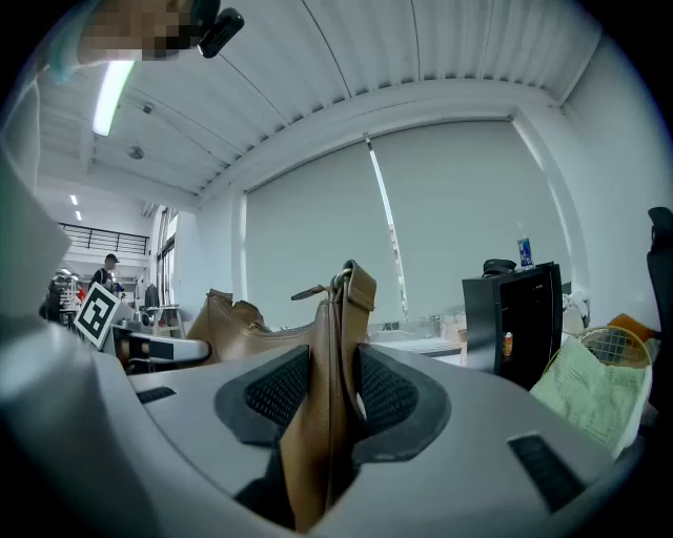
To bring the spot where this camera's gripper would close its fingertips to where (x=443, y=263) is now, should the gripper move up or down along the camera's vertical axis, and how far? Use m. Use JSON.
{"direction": "up", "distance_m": 0.065}

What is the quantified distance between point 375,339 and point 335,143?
222.2 cm

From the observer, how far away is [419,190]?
3.956 ft

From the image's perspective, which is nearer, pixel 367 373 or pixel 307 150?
pixel 367 373

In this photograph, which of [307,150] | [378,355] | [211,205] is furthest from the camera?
[211,205]

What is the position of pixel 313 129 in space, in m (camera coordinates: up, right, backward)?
(1.417, -0.233, -1.357)

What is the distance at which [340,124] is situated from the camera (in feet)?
4.295

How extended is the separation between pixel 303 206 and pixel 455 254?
4.916ft

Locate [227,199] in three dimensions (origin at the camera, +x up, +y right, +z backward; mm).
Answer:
(915, -1509, -1863)

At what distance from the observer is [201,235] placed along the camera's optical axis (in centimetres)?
206.3

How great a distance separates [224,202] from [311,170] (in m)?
1.343

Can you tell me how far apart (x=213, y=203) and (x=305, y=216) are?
168.8cm

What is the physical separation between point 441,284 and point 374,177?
111.3 cm

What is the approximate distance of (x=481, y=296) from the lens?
0.642 m

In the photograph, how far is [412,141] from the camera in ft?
4.055

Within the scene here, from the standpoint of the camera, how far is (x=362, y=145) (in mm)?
1427

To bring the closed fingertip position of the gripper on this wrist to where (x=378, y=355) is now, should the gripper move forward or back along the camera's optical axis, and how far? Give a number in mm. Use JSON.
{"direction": "back", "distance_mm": 22}

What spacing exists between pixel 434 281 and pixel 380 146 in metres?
1.384

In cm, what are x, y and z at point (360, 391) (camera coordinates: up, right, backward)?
(-8.8, 1.7, -9.2)

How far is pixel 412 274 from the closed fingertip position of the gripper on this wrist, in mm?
1248

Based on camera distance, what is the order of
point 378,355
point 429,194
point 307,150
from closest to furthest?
point 378,355
point 429,194
point 307,150

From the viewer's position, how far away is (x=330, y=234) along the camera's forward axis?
1.478 meters

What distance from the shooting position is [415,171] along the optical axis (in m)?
1.220

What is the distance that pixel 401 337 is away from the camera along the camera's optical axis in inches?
63.43

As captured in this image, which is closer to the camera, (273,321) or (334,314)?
(334,314)

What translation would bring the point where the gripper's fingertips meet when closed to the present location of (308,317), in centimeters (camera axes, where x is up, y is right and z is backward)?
(-46.9, -26.3, -139.1)

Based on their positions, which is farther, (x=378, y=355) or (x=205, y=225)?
(x=205, y=225)
